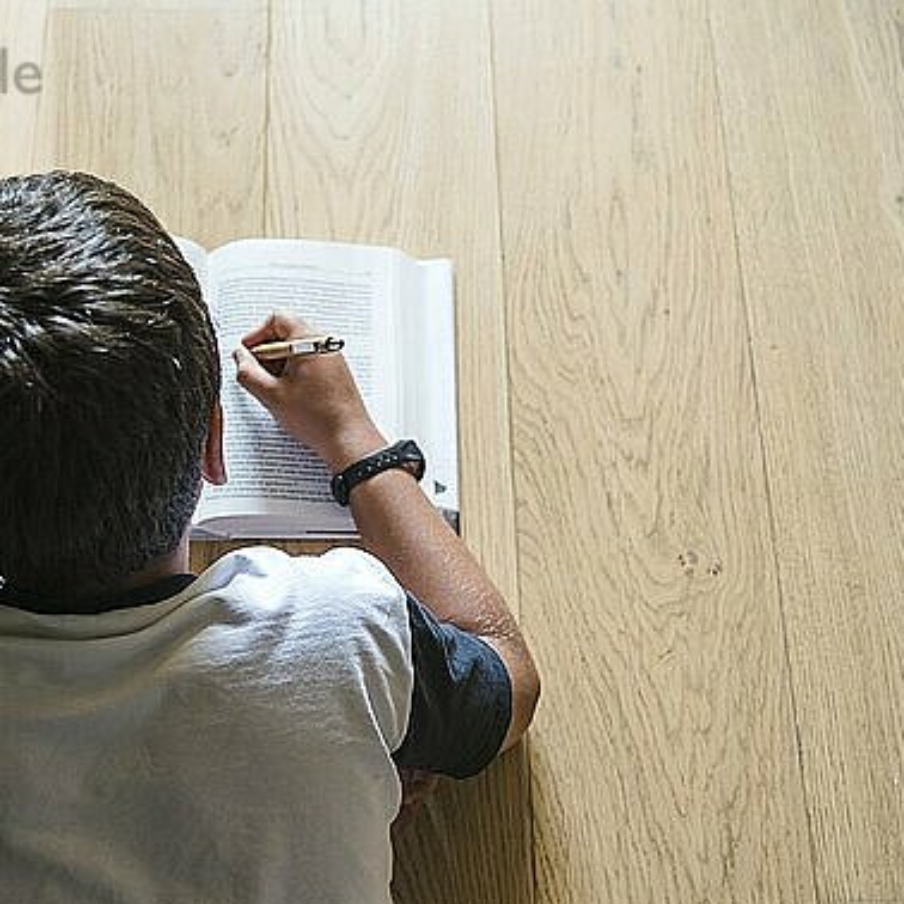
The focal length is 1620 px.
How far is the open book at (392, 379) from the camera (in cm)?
119.5
